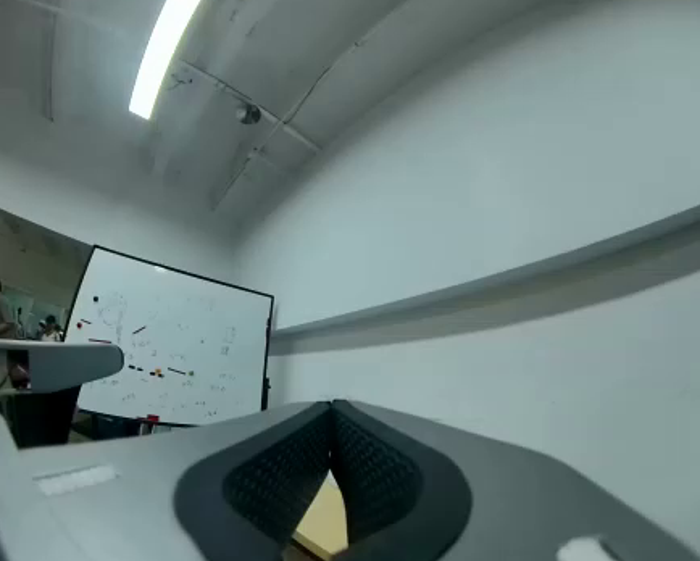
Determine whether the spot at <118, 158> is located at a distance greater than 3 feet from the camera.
Yes

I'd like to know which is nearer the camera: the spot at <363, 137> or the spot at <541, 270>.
That's the spot at <541, 270>.

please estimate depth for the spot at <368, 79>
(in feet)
Looks like 4.7 feet.

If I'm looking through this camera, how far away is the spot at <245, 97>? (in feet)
Looks like 4.7 feet.

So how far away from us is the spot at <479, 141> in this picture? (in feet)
Its depth is about 3.1 feet.

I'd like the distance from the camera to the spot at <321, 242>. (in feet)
It's about 5.0 feet away.

